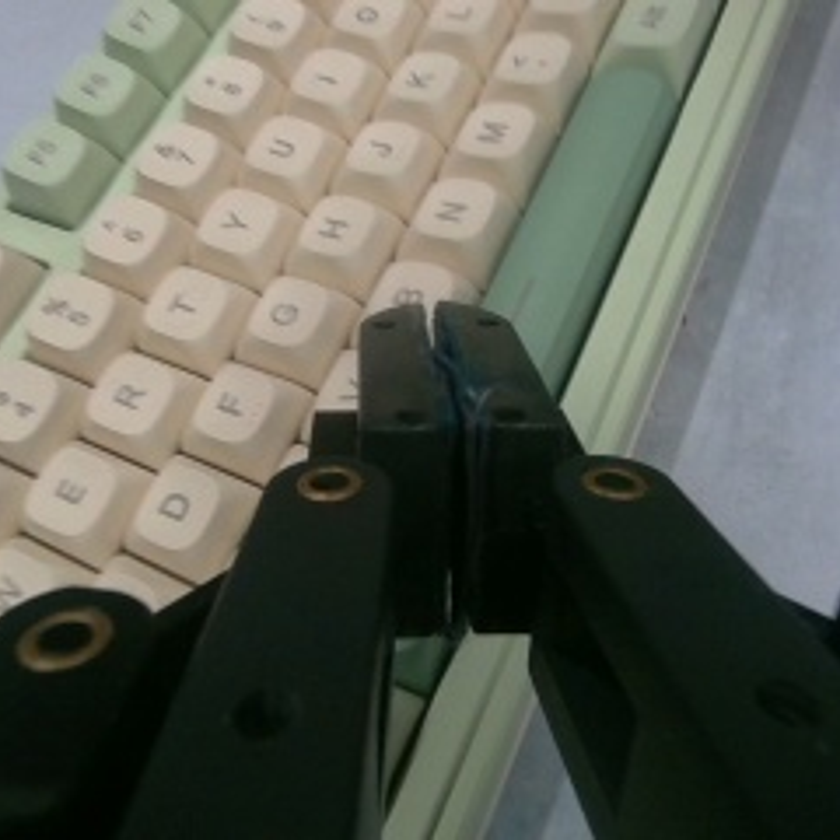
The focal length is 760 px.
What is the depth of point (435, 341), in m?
0.104
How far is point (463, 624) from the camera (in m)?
0.093
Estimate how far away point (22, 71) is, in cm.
23.3
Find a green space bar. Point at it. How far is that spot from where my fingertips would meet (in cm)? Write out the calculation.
Where the fingertips would meet: at (422, 387), depth ~ 10.8 cm
Green space bar: at (582, 194), depth ~ 13.1 cm
Ahead = object depth - fingertip depth = 13.1 - 10.8 = 2.3 cm
Right of the fingertips ~ 2.9 cm
Down from the fingertips ~ -3.5 cm
Distance = sqrt(ahead**2 + right**2 + down**2) = sqrt(2.3**2 + 2.9**2 + (-3.5)**2) = 5.1 cm
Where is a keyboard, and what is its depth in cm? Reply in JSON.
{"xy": [176, 229], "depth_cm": 14.3}
